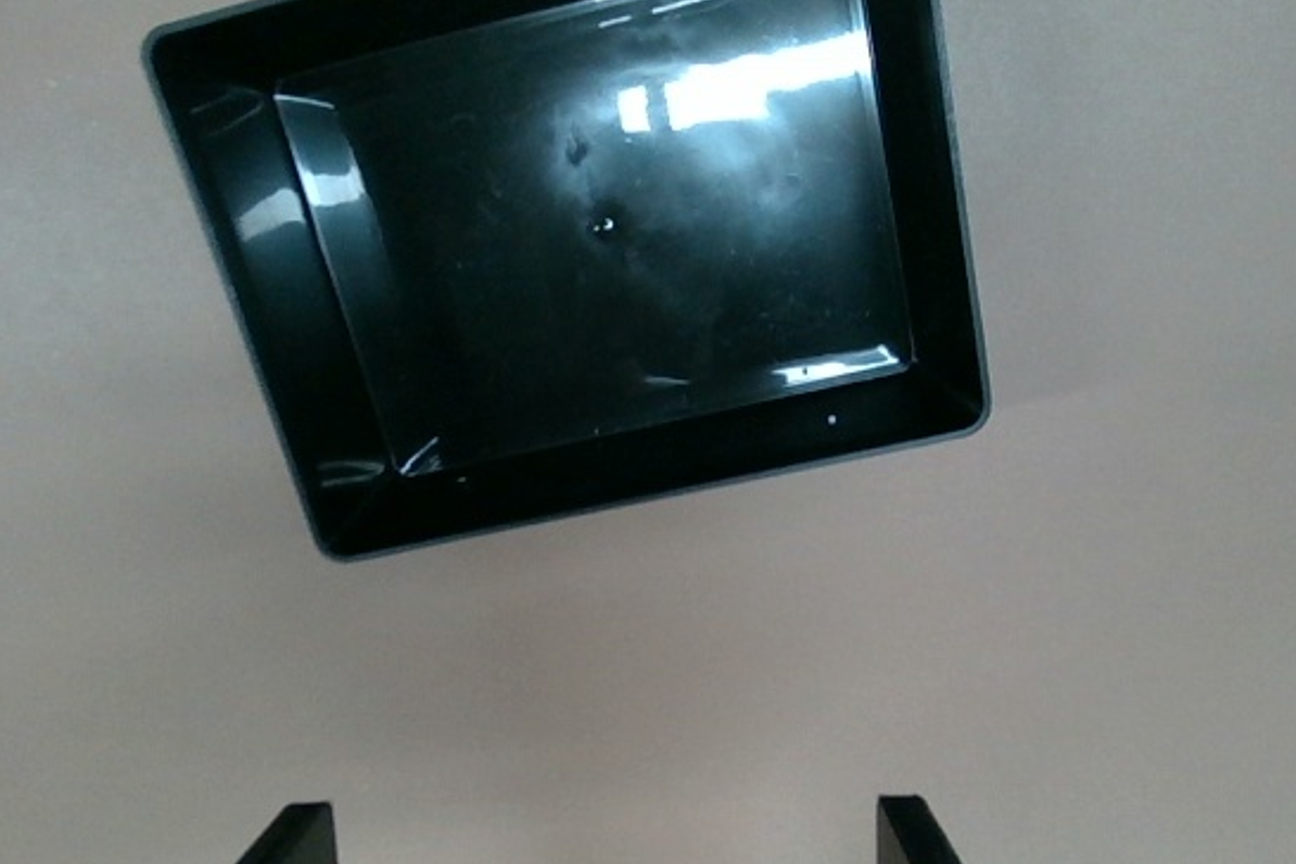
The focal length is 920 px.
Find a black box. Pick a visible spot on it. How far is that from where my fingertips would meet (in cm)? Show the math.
Where the fingertips would meet: at (607, 815), depth ~ 16.4 cm
Black box: at (948, 264), depth ~ 41.4 cm
Ahead = object depth - fingertip depth = 41.4 - 16.4 = 25.0 cm
Right of the fingertips ~ 13.7 cm
Down from the fingertips ~ -15.7 cm
Distance = sqrt(ahead**2 + right**2 + down**2) = sqrt(25.0**2 + 13.7**2 + (-15.7)**2) = 32.5 cm
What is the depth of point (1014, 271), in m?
0.489
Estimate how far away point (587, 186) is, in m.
0.484
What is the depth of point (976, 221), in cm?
48.2
